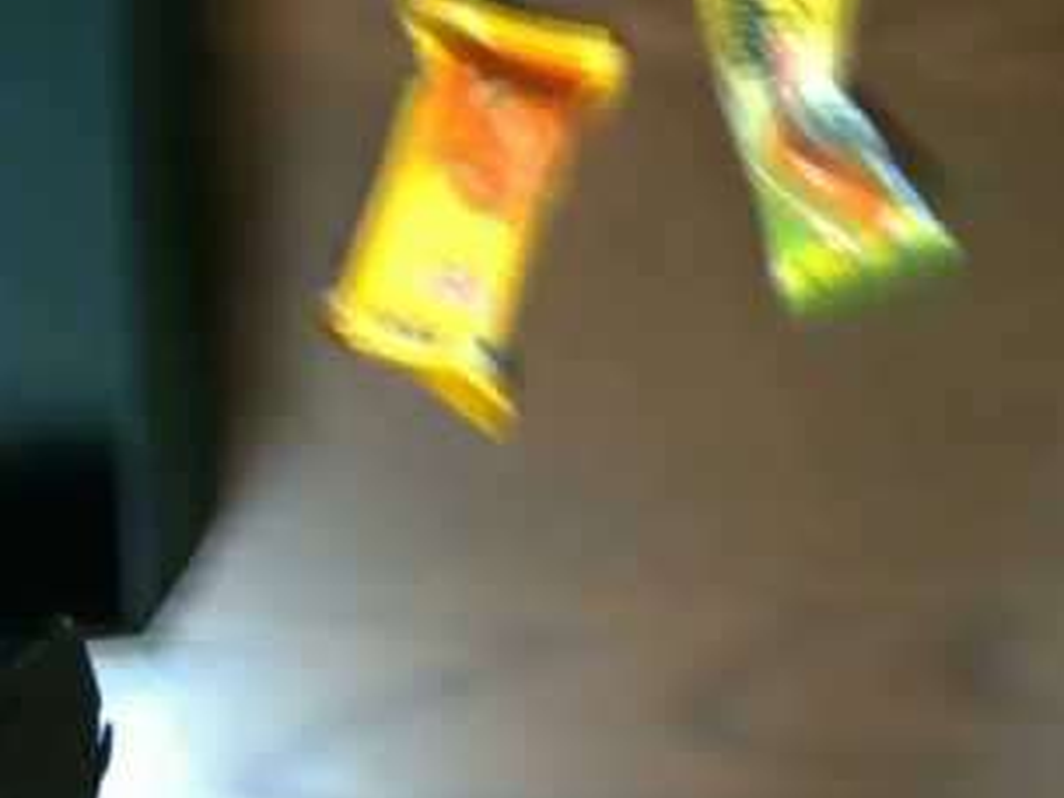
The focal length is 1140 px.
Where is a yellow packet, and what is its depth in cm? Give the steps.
Pixel: (516, 82)
Endpoints: (423, 381), (516, 11)
Size in pixels = sqrt((516 - 423)**2 + (381 - 11)**2) = 382 px
Actual size ~ 11.4 cm
Distance = focal length * actual size / size in pixels = 1140 * 11.4 / 382 = 34.0 cm
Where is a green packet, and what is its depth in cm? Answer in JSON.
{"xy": [852, 225], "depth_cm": 34.5}
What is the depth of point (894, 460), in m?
0.383
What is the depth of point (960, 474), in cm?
38.8
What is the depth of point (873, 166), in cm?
34.5
